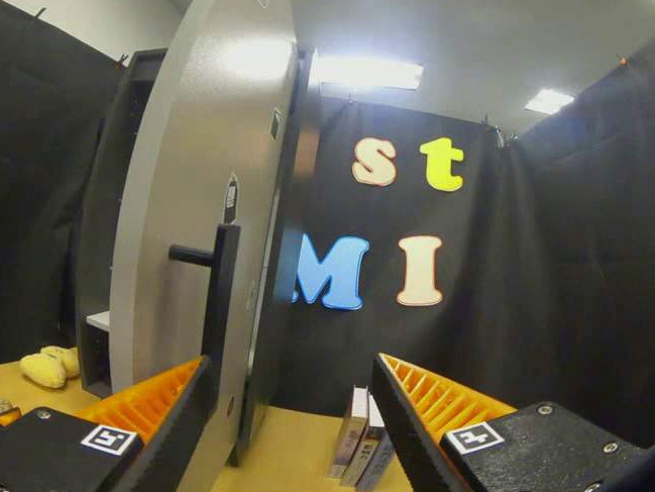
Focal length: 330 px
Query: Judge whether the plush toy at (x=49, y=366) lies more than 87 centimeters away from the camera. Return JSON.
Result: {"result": false}
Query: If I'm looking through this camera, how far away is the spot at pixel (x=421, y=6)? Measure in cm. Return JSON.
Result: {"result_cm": 131.9}
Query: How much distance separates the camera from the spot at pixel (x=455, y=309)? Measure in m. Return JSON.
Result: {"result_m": 0.919}
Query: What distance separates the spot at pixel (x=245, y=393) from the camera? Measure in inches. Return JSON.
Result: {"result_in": 15.6}
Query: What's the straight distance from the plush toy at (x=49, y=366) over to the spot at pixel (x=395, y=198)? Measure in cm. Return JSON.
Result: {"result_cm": 108.0}
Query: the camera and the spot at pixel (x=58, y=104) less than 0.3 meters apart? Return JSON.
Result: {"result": false}
